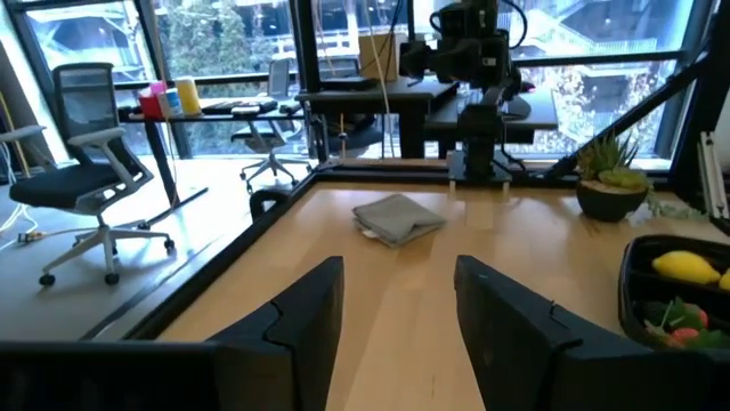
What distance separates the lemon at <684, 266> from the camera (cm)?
42.0 cm.
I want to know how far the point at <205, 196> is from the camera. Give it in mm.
2978 mm.
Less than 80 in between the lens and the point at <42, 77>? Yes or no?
No.
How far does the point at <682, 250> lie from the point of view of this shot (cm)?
45.0 cm.
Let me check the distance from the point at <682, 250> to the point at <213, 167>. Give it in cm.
349.6 cm.
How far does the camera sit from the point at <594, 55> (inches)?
107.7 in.
